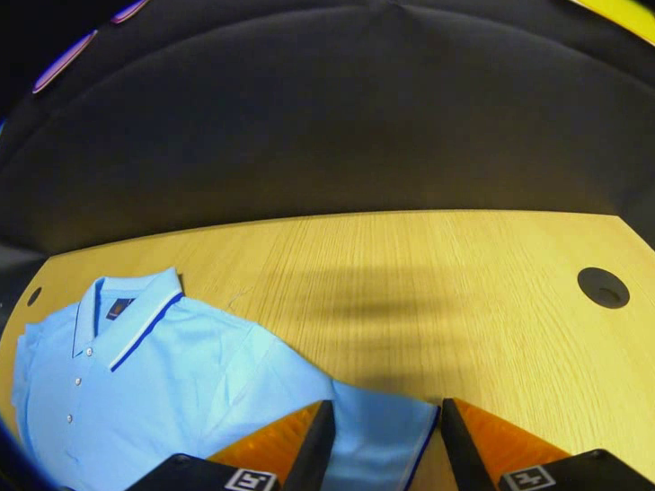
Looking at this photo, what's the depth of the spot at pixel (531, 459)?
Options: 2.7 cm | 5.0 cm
5.0 cm
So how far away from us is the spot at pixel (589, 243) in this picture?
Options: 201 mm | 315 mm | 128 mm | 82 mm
201 mm
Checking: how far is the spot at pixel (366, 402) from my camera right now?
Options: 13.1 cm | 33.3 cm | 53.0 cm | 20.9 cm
13.1 cm
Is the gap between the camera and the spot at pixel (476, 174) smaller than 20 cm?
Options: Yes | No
No
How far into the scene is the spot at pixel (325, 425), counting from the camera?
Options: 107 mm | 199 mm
107 mm
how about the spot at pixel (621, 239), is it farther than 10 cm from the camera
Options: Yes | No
Yes
